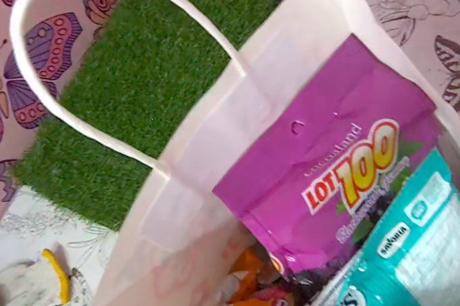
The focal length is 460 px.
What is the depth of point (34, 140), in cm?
68.8
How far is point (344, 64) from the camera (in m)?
0.264
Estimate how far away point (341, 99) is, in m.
0.263
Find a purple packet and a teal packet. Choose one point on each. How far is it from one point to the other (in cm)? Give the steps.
Purple packet: at (314, 181), depth: about 25.1 cm
Teal packet: at (413, 280), depth: about 24.2 cm
Offset across the image: about 7.1 cm
Depth offset = 25.1 - 24.2 = 0.9 cm
Straight-line distance = sqrt(offset across the image^2 + depth offset^2) = sqrt(7.1^2 + 0.9^2) = 7.2 cm
